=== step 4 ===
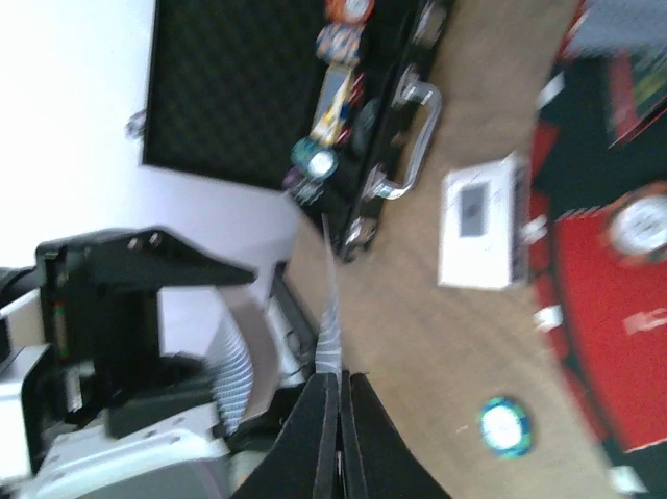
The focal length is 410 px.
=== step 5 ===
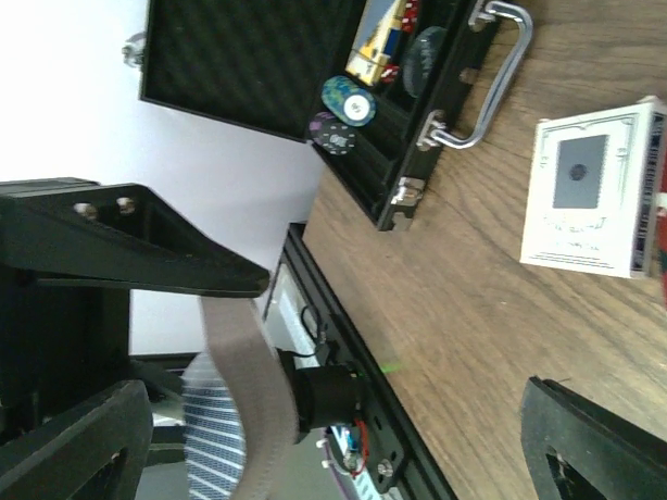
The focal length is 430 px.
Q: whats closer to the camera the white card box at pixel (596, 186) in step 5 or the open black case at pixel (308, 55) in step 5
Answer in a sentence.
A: The closer one is the white card box.
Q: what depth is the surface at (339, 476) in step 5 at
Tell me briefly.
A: Maybe 49.1 cm.
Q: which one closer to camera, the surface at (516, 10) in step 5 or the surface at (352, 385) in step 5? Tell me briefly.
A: Going with the surface at (516, 10) in step 5.
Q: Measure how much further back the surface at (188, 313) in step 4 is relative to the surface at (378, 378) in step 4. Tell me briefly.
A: 29.0 cm.
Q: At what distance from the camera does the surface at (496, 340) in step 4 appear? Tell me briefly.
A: Somewhere near 30.4 cm.
